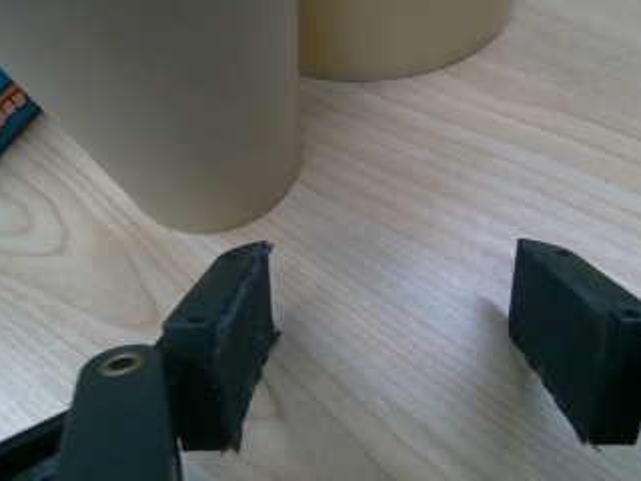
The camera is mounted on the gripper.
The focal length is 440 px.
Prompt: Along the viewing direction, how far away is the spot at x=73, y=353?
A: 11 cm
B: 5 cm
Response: A

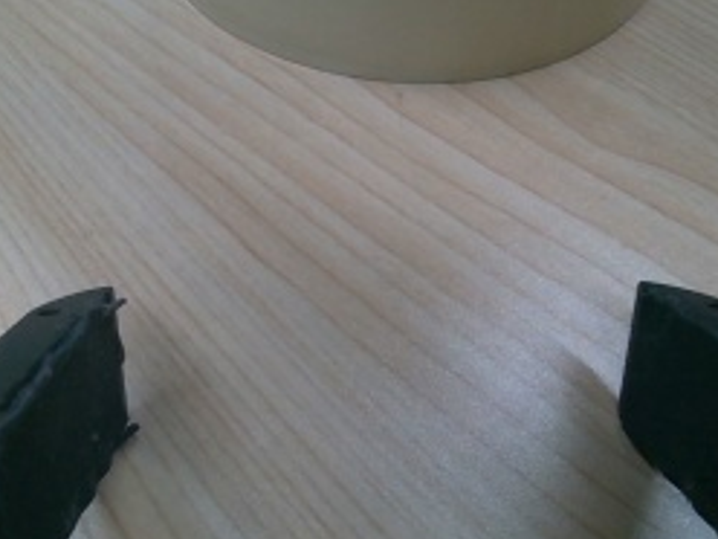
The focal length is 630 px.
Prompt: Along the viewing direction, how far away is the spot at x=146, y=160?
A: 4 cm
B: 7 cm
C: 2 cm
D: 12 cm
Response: D

